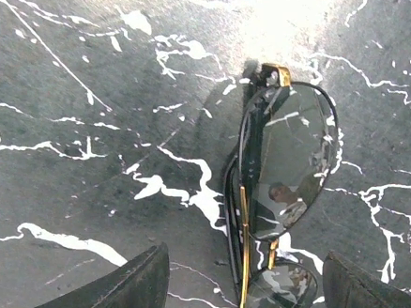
- what depth is the sunglasses at [271, 228] at
Use millimetres.
- 148 mm
- Is the gripper to the left of the sunglasses at [271, 228] in the image? Answer yes or no.
- Yes
